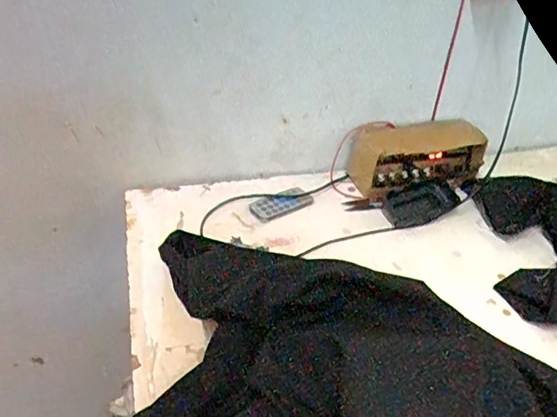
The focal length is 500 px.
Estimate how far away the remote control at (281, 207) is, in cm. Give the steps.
Edges: (255, 217), (312, 196)
Actual size across the line of sight: about 7.9 cm
Size in the image = sqrt((312 - 255)^2 + (217 - 196)^2) = 61 px
Depth = focal length * actual size / size in the image = 500 * 7.9 / 61 = 64.8 cm
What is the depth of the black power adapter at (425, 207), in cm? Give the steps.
Edges: (384, 216), (455, 191)
Actual size across the line of sight: about 9.8 cm
Size in the image = sqrt((455 - 384)^2 + (216 - 191)^2) = 75 px
Depth = focal length * actual size / size in the image = 500 * 9.8 / 75 = 65.3 cm
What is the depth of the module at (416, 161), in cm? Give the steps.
Edges: (346, 164), (486, 150)
Actual size across the line of sight: about 19.5 cm
Size in the image = sqrt((486 - 346)^2 + (164 - 150)^2) = 141 px
Depth = focal length * actual size / size in the image = 500 * 19.5 / 141 = 69.1 cm
